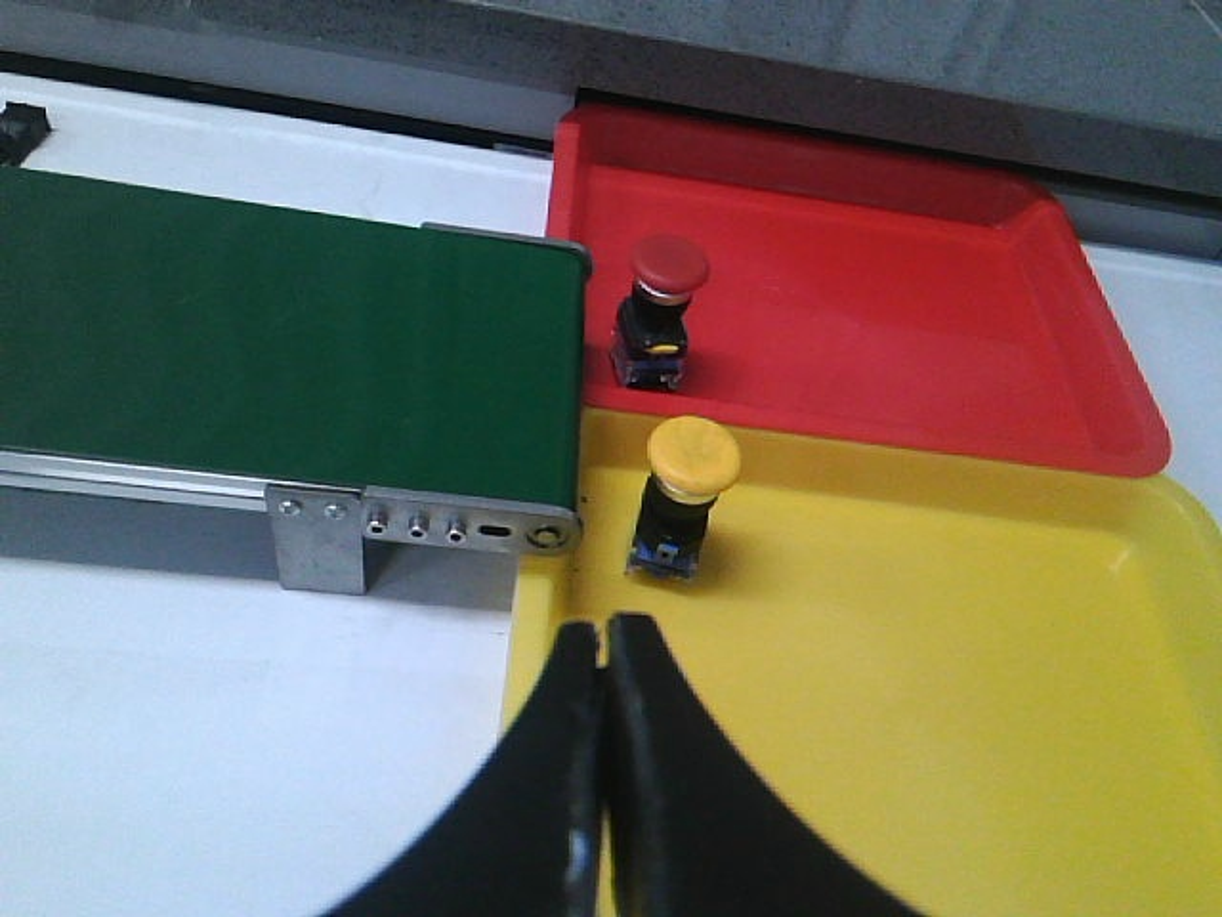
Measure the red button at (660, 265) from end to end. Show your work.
True size ~ 3.5 cm
Edge pixels: (632, 265), (707, 265)
Size in pixels = 707 - 632 = 75 px
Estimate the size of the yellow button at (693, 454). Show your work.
True size ~ 3.6 cm
Edge pixels: (665, 422), (724, 490)
Size in pixels = sqrt((724 - 665)**2 + (490 - 422)**2) = 90 px
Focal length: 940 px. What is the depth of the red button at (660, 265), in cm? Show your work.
Depth = focal length * true size / size in pixels = 940 * 3.5 / 75 = 43.9 cm
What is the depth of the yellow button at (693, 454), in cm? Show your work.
Depth = focal length * true size / size in pixels = 940 * 3.6 / 90 = 37.6 cm
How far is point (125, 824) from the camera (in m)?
0.317
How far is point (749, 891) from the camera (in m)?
0.063
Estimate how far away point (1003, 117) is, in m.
0.561
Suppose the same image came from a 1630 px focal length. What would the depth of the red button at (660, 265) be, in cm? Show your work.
Depth = focal length * true size / size in pixels = 1630 * 3.5 / 75 = 76.1 cm
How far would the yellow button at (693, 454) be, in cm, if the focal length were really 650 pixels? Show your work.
Depth = focal length * true size / size in pixels = 650 * 3.6 / 90 = 26.0 cm
